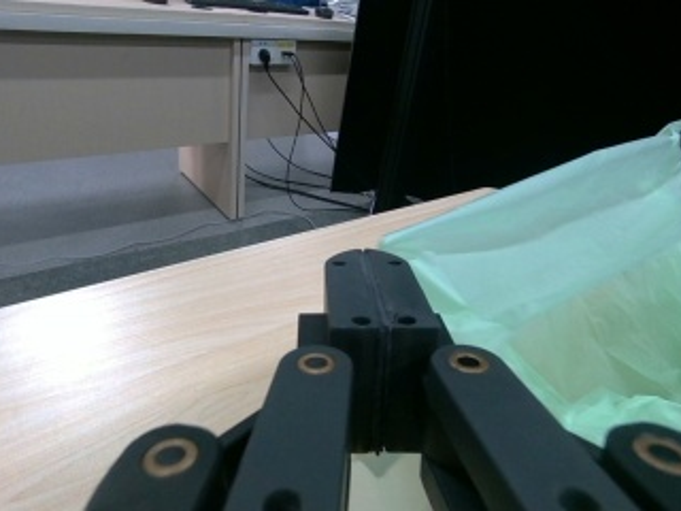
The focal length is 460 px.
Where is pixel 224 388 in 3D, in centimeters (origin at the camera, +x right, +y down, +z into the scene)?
(-7.8, 8.9, 30.6)

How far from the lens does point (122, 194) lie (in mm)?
1895

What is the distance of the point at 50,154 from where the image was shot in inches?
53.24

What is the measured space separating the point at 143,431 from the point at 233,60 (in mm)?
1479

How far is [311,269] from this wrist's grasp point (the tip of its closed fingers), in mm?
330

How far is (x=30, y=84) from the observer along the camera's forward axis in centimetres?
122.9

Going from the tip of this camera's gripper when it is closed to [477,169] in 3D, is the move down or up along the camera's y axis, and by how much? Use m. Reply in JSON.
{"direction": "up", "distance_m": 0.283}

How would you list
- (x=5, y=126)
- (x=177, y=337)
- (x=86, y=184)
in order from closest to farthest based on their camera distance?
(x=177, y=337)
(x=5, y=126)
(x=86, y=184)

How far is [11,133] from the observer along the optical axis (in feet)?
4.151

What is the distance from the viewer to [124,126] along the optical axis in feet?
4.709

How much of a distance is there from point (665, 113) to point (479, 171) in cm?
50.8

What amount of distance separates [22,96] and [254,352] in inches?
51.69

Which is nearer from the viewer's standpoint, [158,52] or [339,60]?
[158,52]

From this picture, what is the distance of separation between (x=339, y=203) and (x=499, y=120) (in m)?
0.862

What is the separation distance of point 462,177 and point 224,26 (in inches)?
35.40

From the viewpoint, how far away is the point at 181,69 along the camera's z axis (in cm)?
144.4

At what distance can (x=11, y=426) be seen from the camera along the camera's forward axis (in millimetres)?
259

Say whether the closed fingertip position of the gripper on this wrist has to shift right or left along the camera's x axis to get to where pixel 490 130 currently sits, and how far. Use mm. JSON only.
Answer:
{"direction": "right", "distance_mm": 449}

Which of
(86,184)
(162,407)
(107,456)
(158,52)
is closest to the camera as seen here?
(107,456)

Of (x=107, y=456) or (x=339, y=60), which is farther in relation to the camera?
(x=339, y=60)

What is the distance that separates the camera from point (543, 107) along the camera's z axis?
128.2 centimetres

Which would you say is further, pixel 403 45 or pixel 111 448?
pixel 403 45

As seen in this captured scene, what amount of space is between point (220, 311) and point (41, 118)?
127.0 centimetres

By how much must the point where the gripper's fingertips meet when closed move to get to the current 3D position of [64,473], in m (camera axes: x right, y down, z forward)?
(-0.154, 0.110, 0.127)

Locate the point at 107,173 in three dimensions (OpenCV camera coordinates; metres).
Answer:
(-1.052, -0.370, 2.039)

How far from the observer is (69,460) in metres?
0.247

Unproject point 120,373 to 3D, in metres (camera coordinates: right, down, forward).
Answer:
(-0.148, 0.079, 0.303)
